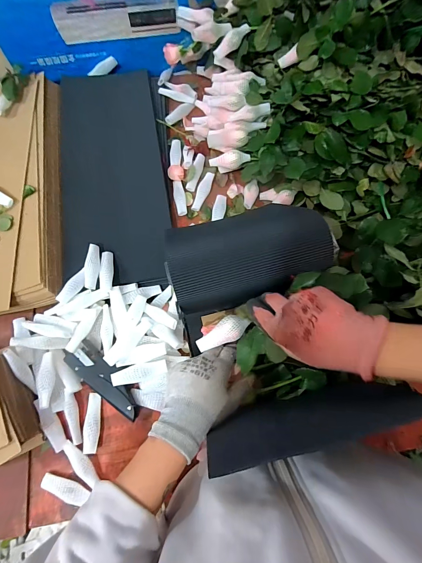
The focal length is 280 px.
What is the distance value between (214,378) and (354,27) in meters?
0.729

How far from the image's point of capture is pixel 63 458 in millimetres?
454

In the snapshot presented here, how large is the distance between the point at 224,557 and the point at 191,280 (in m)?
0.253

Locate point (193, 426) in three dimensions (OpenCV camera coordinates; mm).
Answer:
(-20, 164, 322)

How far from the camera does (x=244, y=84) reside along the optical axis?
1.923 feet

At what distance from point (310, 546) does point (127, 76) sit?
36.17 inches

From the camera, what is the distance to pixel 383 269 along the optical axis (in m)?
0.418

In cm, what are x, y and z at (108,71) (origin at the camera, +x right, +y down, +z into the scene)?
(-25.9, -53.2, 71.9)

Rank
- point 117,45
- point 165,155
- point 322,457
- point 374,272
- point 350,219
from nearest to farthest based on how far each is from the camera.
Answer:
1. point 322,457
2. point 374,272
3. point 350,219
4. point 165,155
5. point 117,45

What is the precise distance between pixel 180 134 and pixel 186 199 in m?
0.181

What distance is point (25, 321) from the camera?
1.702 ft

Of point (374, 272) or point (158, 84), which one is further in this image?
point (158, 84)

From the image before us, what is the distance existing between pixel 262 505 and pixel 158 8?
36.22 inches

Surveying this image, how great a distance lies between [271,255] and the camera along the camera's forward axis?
367 mm

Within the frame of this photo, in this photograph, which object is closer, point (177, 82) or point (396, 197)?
point (396, 197)

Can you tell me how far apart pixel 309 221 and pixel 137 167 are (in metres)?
0.408

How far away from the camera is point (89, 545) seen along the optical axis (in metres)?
0.257

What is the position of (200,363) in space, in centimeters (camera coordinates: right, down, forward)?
(-1.3, 10.4, 36.0)

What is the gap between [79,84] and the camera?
69.9cm

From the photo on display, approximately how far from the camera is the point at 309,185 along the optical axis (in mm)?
575

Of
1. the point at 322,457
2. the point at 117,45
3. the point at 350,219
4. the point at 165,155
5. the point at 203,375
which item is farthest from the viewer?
the point at 117,45

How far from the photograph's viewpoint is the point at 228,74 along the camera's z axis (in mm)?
624

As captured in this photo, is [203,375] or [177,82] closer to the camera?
[203,375]
